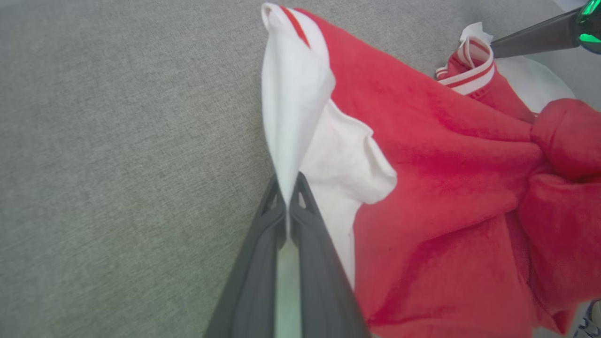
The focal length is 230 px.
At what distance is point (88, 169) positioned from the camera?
12.8cm

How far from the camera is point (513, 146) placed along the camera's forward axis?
5.99 inches

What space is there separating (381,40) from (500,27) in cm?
17.5

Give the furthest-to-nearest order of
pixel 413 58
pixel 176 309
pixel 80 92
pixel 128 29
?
pixel 413 58 → pixel 128 29 → pixel 80 92 → pixel 176 309

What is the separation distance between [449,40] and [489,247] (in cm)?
19.8

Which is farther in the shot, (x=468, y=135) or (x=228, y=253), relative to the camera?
(x=468, y=135)

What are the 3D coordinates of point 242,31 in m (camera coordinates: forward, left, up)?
(0.184, 0.045, 0.106)

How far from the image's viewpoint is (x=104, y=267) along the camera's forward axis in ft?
0.369

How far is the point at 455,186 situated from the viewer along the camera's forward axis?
0.492ft

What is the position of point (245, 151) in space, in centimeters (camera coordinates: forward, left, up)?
(14.6, 3.4, 0.6)

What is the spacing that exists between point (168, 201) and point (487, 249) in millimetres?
194

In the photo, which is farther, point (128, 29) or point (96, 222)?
point (128, 29)

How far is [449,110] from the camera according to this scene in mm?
154

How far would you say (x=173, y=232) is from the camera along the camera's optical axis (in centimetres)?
12.3

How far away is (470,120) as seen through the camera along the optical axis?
6.13 inches

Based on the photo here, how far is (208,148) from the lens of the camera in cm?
14.3

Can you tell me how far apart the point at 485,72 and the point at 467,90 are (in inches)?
0.72

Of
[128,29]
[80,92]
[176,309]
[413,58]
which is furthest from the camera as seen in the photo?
[413,58]

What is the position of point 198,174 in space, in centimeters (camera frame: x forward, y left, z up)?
(13.6, 5.9, -0.8)

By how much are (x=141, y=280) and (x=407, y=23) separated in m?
0.294

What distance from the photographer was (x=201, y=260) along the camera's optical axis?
121mm

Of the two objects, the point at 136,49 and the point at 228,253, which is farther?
the point at 136,49

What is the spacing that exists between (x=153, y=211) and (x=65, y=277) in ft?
0.167
